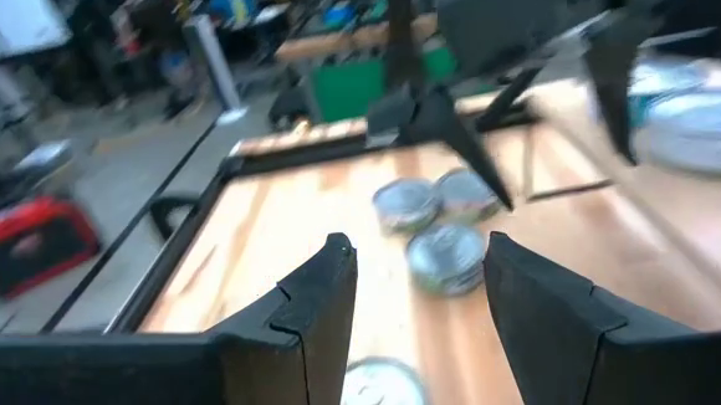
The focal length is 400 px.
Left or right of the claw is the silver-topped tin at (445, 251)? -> Right
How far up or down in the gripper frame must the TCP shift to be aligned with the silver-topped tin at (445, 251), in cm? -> Down 16.1 cm
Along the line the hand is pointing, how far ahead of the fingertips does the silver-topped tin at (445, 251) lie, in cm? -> 29.0 cm
